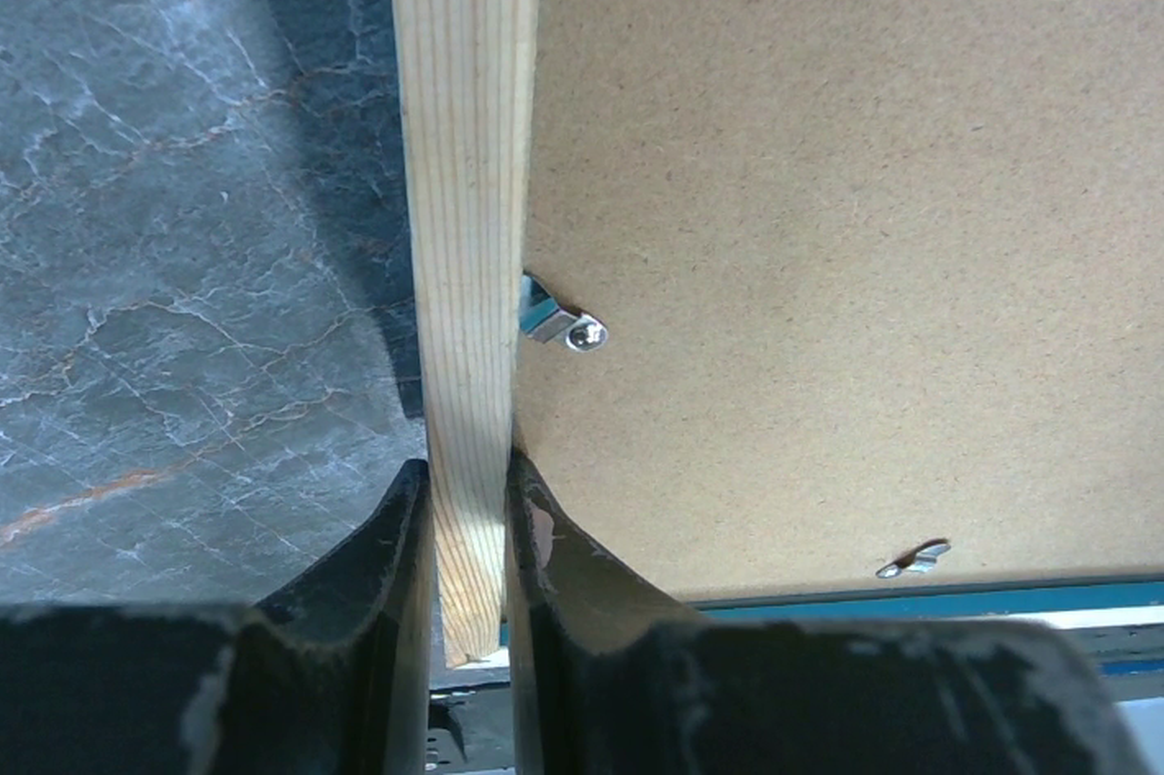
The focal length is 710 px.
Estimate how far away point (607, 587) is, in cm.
8.1
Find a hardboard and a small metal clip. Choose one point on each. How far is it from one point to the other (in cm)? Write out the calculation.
Hardboard: at (848, 222), depth ~ 11.0 cm
Small metal clip: at (920, 561), depth ~ 19.9 cm
Offset in the image plane ~ 10.1 cm
Depth offset = 19.9 - 11.0 = 8.9 cm
Straight-line distance = sqrt(offset in the image plane**2 + depth offset**2) = sqrt(10.1**2 + 8.9**2) = 13.5 cm
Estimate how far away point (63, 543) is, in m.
0.179
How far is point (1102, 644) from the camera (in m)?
0.287
